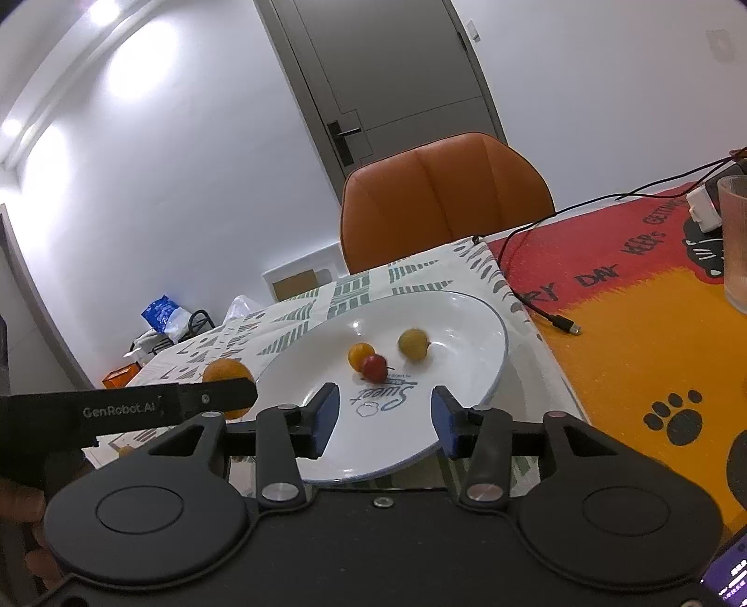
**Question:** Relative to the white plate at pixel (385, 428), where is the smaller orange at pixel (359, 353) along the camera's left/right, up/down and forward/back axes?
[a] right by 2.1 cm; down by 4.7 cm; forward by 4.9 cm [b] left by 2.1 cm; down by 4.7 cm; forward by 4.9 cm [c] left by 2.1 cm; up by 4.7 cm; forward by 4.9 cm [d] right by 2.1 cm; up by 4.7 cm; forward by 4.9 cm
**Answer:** c

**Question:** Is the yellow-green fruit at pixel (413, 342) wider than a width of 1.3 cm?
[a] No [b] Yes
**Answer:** b

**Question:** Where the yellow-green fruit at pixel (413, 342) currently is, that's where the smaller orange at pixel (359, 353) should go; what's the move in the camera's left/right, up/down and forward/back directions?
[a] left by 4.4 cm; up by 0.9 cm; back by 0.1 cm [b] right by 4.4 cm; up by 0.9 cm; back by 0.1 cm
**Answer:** b

